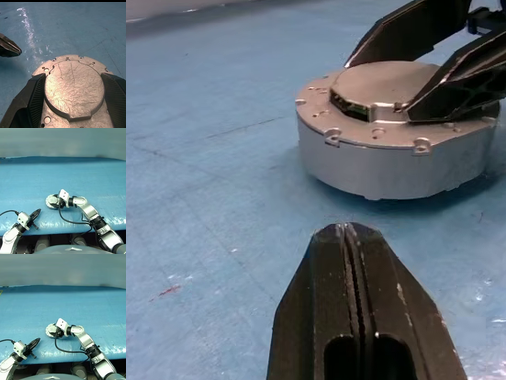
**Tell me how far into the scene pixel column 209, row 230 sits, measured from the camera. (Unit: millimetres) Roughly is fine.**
162 mm

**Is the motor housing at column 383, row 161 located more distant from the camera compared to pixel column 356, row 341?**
Yes

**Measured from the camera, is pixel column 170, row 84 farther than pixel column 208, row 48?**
No

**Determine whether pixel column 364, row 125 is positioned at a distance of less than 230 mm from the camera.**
Yes

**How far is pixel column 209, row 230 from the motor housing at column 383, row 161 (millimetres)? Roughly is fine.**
82 mm

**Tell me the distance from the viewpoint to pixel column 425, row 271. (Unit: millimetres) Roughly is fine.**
137 mm

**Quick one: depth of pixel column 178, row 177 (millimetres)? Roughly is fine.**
196 mm

